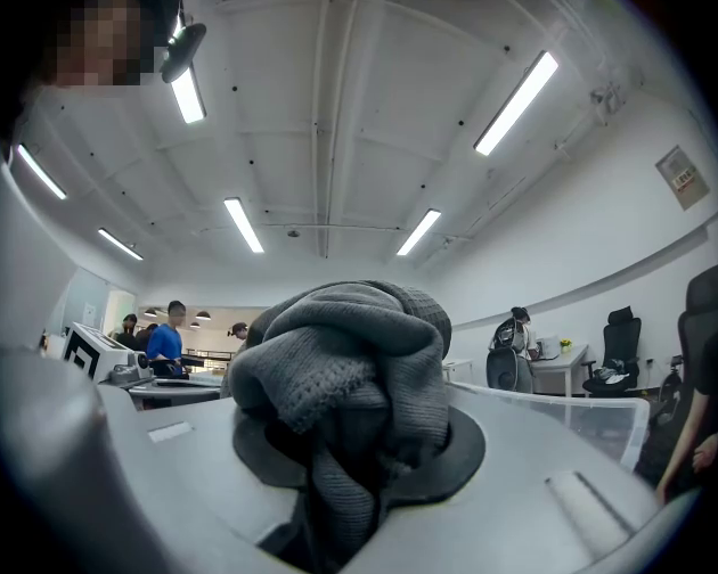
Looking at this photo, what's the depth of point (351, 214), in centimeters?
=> around 290.0 centimeters
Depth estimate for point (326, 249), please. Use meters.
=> around 3.679 meters
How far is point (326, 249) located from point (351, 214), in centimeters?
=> around 107.7 centimeters
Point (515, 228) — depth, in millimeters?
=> around 2030 millimeters
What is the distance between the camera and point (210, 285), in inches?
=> around 125.5 inches
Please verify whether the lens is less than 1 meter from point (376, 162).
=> no
